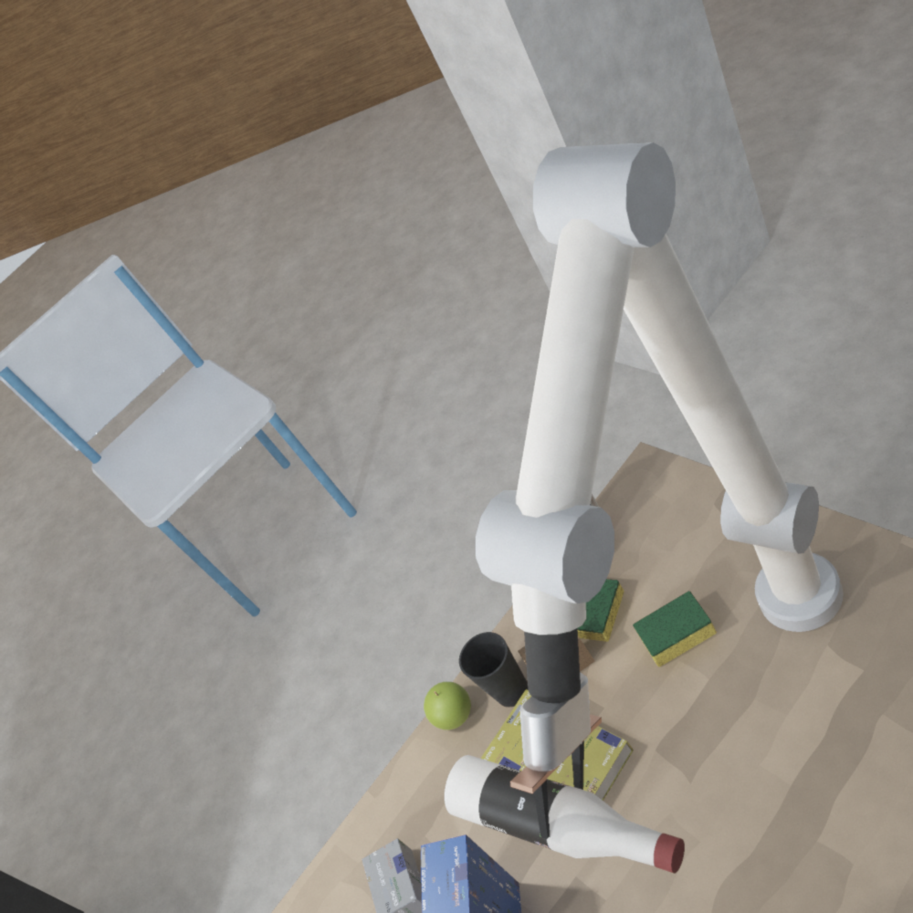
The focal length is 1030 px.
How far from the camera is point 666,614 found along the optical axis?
141.8 cm

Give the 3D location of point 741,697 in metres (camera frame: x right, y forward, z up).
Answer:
(0.371, 1.332, -0.312)

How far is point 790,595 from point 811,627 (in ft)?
0.177

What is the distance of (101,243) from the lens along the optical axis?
4878 mm

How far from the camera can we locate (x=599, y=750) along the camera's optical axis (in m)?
1.339

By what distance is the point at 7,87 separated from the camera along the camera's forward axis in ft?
14.977

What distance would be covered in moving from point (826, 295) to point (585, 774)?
1.753 meters

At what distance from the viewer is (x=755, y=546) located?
4.226 feet

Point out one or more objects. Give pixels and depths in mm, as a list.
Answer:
- cup (486,661): 1473 mm
- bottle (568,816): 935 mm

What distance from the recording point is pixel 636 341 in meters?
2.670

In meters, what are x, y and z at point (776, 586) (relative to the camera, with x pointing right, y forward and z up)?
(0.415, 1.331, -0.169)

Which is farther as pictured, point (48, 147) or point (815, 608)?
point (48, 147)

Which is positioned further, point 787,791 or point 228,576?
point 228,576

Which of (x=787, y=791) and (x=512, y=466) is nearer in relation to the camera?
(x=787, y=791)

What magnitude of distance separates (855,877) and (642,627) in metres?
0.409

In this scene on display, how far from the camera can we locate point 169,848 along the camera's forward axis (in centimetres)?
242.6

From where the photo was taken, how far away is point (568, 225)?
33.65 inches

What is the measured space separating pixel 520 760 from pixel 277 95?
3840 millimetres
